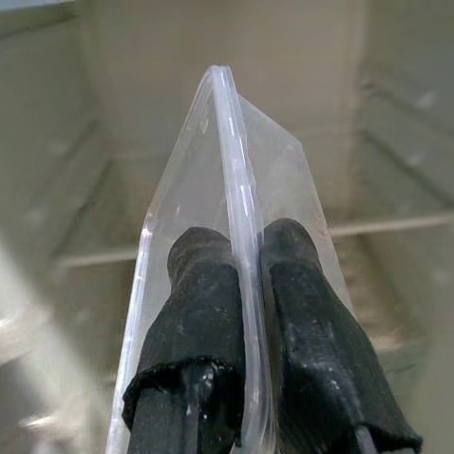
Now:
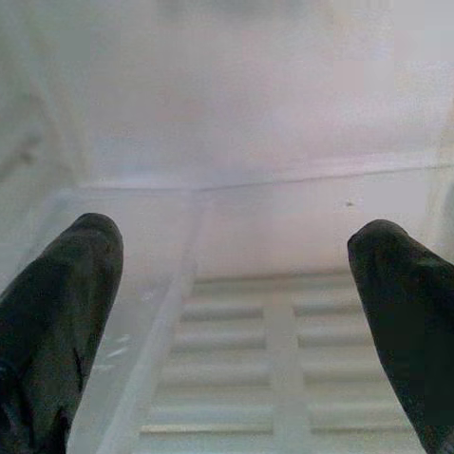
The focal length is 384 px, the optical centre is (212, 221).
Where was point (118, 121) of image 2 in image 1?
[147, 115]
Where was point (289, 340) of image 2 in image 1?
hidden
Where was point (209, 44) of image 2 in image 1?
[198, 72]
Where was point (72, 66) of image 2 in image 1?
[124, 85]
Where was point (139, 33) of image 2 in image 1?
[161, 67]
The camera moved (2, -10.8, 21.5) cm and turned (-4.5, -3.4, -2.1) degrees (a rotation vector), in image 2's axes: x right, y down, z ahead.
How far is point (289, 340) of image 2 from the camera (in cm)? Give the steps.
Match in image 1: hidden, so can't triangulate
Estimated depth ~ 33.1 cm
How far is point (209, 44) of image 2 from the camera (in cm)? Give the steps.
Match in image 1: (198, 72)
Lens distortion: small
Corrected for the turn = (198, 72) rotated by (4.5, 3.4, 2.1) degrees = (227, 36)
Parallax in x = 227 - 209 = 18 px
Pixels from centre = 227 - 212 = 15 px
Depth = (focal length * move right - pixels from centre * move ahead) / parallax = (384 * 2 - 15 * 21.5) / 18 = (768 - 322.5) / 18 = 445.5 / 18 = 24.8 cm
